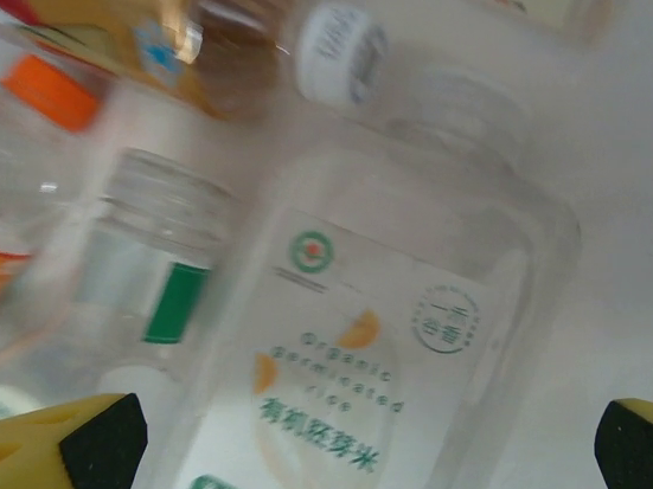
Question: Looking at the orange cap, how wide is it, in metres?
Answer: 0.018 metres.

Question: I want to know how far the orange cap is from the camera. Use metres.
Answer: 0.176 metres.

